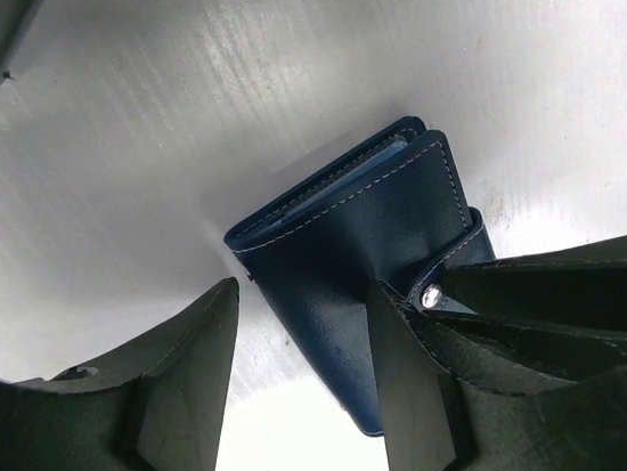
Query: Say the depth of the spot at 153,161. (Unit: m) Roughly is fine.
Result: 0.13 meters.
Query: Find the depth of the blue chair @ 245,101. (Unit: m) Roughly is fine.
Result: Not in view.
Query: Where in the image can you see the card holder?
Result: 355,243
